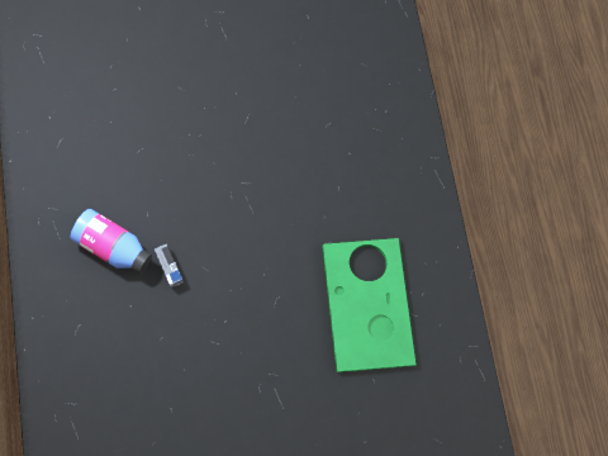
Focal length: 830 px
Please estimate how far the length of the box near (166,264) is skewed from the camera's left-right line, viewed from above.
64°.
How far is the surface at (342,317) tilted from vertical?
90°.
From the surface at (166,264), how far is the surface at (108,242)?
3 inches.
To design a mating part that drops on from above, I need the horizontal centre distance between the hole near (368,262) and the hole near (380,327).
4 inches.
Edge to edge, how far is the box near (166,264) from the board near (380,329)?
8 inches.
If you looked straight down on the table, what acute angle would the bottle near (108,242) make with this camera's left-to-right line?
31°.
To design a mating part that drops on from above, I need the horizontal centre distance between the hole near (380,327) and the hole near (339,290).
3 inches.
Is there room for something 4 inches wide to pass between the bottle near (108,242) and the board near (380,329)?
Yes.
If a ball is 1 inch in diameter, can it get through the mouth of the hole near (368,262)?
Yes.
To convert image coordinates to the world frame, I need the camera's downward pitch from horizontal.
74°.
